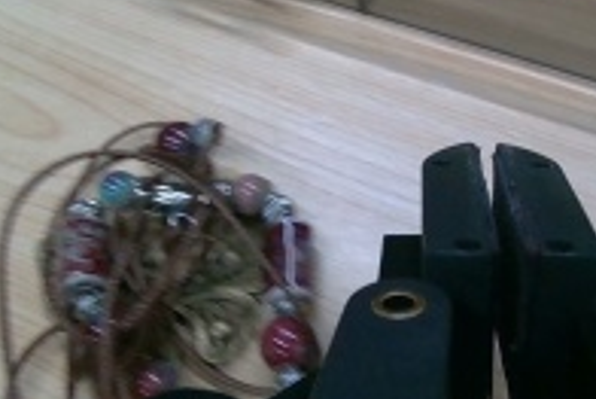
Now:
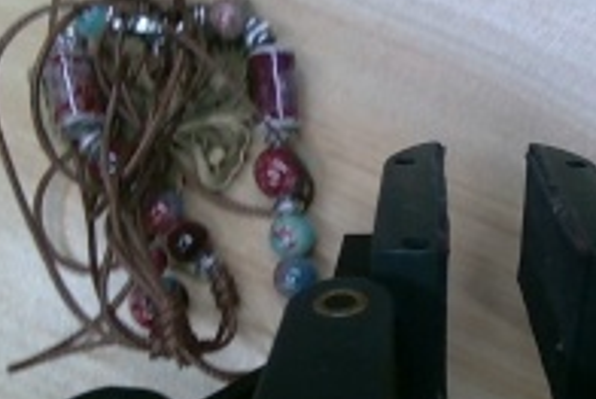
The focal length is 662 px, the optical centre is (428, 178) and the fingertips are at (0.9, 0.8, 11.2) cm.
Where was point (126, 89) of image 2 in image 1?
[136, 257]
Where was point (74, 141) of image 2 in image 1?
[71, 305]
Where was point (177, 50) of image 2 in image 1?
[196, 220]
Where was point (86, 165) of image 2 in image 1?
[80, 330]
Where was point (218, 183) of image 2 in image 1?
[218, 357]
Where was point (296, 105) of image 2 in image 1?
[309, 277]
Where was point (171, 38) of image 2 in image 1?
[192, 205]
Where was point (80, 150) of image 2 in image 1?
[76, 314]
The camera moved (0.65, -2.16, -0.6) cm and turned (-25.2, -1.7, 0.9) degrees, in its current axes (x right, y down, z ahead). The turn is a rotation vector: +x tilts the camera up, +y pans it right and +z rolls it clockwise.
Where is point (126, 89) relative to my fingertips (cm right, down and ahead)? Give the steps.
Same point in image 1: (136, 257)
Lens distortion: small
Corrected for the turn = (136, 257) rotated by (25.2, 1.7, -0.9) degrees = (146, -37)
Parallax in y = -37 − 89 = -126 px
Pixels from centre = -37 − 178 = -215 px
Depth = (focal length × move down − pixels from centre × move ahead) / parallax = (662 × (-2.16) − (-215) × (-0.6)) / (-126) = (-1429.92 − 129) / (-126) = -1558.92 / (-126) = 12.4 cm
Right of the camera = (x − centre x) × depth / focal length = (126 − 428) × 12.4 / 662 = -5.7 cm
Down from the camera = (y − centre y) × depth / focal length = (89 − 178) × 12.4 / 662 = -1.7 cm
Offset = (right, down, depth) − fingertips = (-5.7, -1.7, 12.4) − (0.9, 0.8, 11.2) = (-6.6, -2.5, 1.2) cm
Between the fingers? no
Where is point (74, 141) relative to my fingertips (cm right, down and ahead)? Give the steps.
Same point in image 1: (71, 305)
Lens distortion: small
Corrected for the turn = (71, 305) rotated by (25.2, 1.7, -0.9) degrees = (92, 15)
Parallax in y = 15 − 141 = -126 px
Pixels from centre = 15 − 178 = -163 px
Depth = (focal length × move down − pixels from centre × move ahead) / parallax = (662 × (-2.16) − (-163) × (-0.6)) / (-126) = (-1429.92 − 97.8) / (-126) = -1527.72 / (-126) = 12.1 cm
Right of the camera = (x − centre x) × depth / focal length = (74 − 428) × 12.1 / 662 = -6.5 cm
Down from the camera = (y − centre y) × depth / focal length = (141 − 178) × 12.1 / 662 = -0.7 cm
Offset = (right, down, depth) − fingertips = (-6.5, -0.7, 12.1) − (0.9, 0.8, 11.2) = (-7.4, -1.5, 0.9) cm
Between the fingers? no
